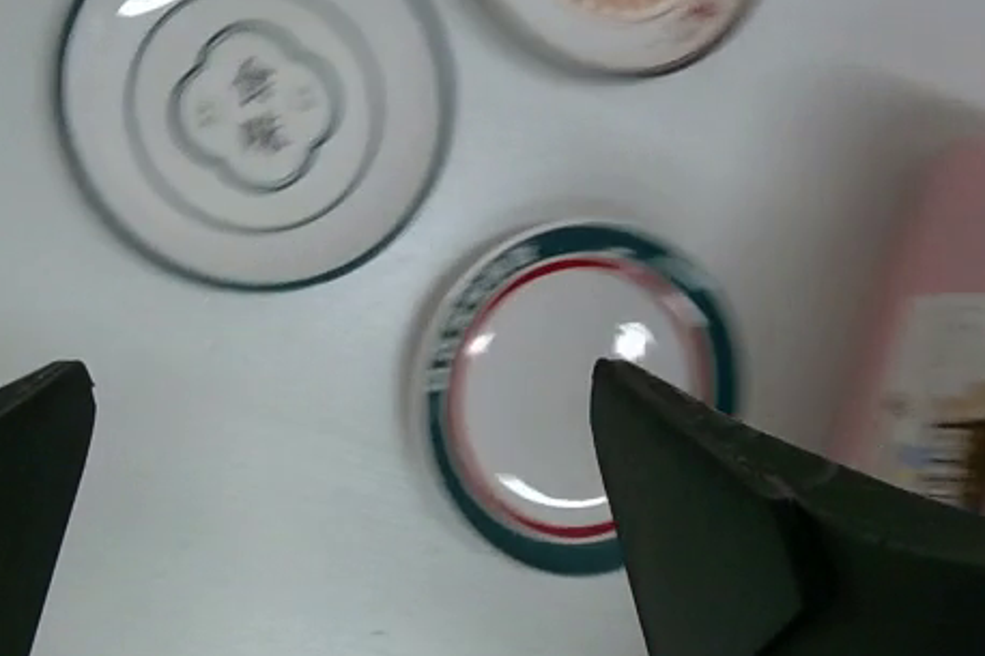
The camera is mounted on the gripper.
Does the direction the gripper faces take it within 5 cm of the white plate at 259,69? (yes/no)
No
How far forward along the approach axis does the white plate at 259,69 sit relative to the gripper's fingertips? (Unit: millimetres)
245 mm
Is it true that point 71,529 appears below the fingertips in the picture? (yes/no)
Yes
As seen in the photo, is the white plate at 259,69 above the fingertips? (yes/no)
Yes
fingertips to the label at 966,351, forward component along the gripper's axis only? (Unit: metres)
0.142 m
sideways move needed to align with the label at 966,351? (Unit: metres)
0.291 m right
